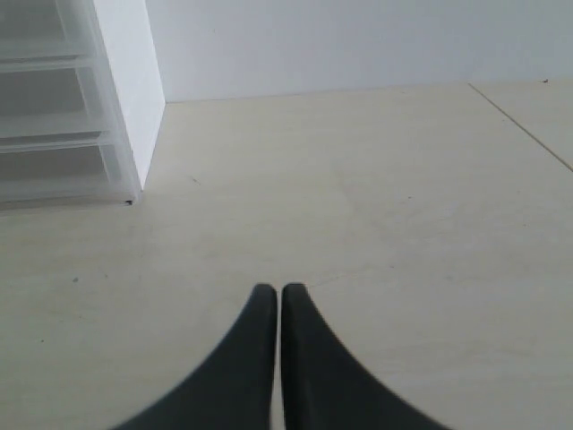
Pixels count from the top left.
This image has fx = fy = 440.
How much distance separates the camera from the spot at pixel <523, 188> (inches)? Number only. 16.9
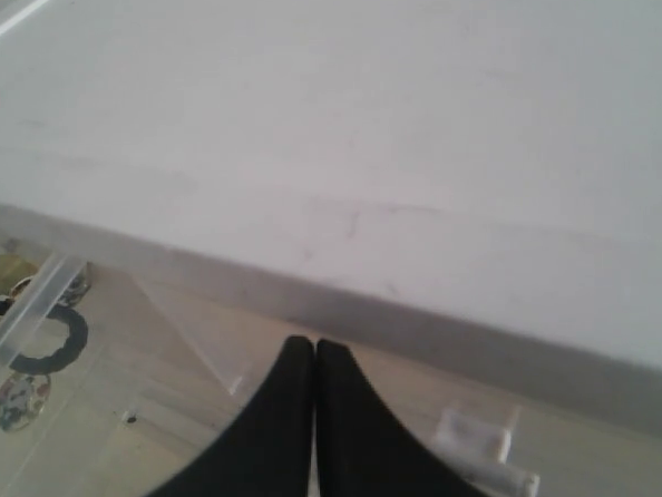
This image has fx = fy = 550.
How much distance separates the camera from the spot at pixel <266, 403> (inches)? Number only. 3.4
